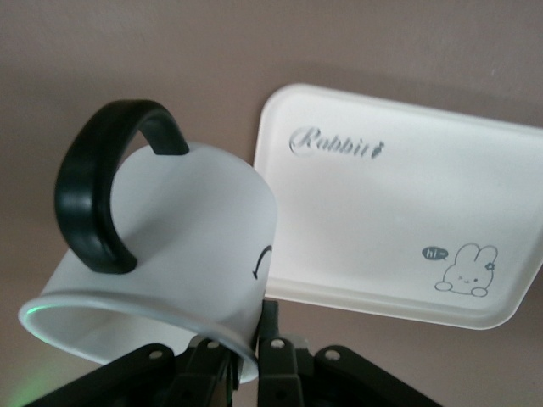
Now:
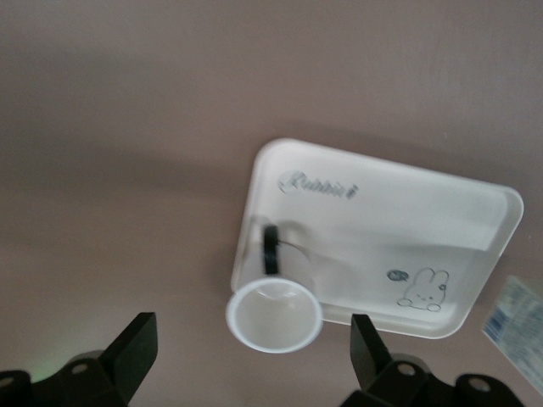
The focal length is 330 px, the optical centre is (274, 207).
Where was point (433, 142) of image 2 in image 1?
[477, 82]
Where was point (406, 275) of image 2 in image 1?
[446, 253]
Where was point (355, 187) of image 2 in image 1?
[381, 144]
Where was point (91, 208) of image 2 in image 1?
hidden
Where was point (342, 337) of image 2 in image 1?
[370, 331]
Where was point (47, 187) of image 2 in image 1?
[20, 160]
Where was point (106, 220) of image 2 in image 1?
hidden
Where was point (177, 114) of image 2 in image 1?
[165, 62]
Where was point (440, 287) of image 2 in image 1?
[487, 266]
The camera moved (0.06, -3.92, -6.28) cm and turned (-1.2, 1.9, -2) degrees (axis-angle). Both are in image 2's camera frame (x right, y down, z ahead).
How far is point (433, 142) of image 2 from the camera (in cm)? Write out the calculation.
Match in image 1: (477, 82)
Lens distortion: small
Corrected for the turn = (477, 82) rotated by (1.2, -1.9, 2) degrees = (468, 84)
Parallax in y = 84 - 142 = -58 px
Pixels from centre = 84 - 207 = -123 px
Depth = (focal length * move down - pixels from centre * move ahead) / parallax = (330 * (-3.92) - (-123) * (-6.28)) / (-58) = (-1293.6 - 772.44) / (-58) = -2066.04 / (-58) = 35.6 cm
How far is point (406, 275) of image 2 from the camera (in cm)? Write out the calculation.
Match in image 1: (446, 253)
Lens distortion: small
Corrected for the turn = (446, 253) rotated by (1.2, -1.9, 2) degrees = (430, 251)
Parallax in x = 430 - 406 = 24 px
Pixels from centre = 430 - 274 = 156 px
Depth = (focal length * move right - pixels from centre * move ahead) / parallax = (330 * 0.06 - 156 * (-6.28)) / 24 = (19.8 - (-979.68)) / 24 = 999.48 / 24 = 41.6 cm
